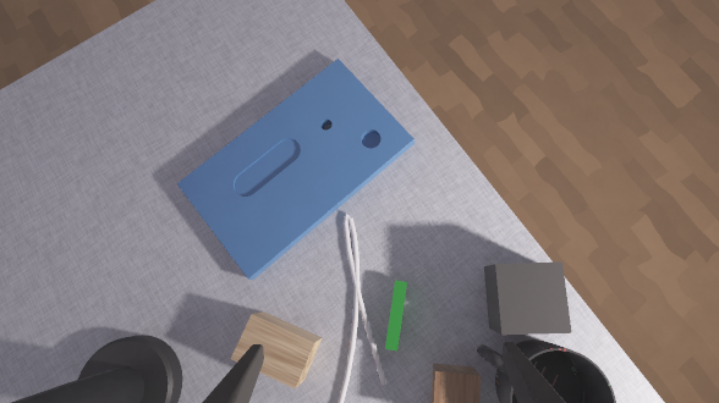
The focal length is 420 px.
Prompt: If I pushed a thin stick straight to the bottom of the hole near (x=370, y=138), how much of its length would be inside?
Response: 0.010 m

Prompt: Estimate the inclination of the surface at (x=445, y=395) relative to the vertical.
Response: 90 deg

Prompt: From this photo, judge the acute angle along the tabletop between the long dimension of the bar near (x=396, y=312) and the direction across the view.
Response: 80 deg

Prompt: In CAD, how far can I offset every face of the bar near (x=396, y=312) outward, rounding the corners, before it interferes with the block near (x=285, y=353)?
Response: 0.061 m

